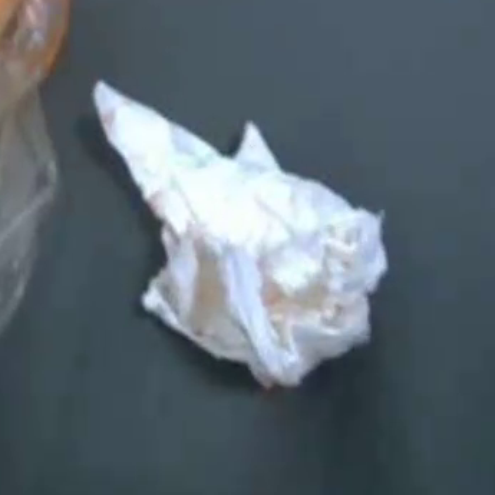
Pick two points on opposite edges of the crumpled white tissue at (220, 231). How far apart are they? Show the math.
True span ≈ 6.3 cm
Edges: (123, 163), (368, 336)
Span in pixels = √((368 − 123)² + (336 − 163)²) = 300 px
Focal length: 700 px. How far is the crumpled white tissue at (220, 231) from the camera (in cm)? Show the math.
Distance from the camera = focal length × true span ÷ span in pixels = 700 × 6.3 ÷ 300 = 14.7 cm
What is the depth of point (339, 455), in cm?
14.6
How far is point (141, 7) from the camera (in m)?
0.200
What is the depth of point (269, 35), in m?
0.199
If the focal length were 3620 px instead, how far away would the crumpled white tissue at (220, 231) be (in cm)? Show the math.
Distance from the camera = focal length × true span ÷ span in pixels = 3620 × 6.3 ÷ 300 = 76.0 cm
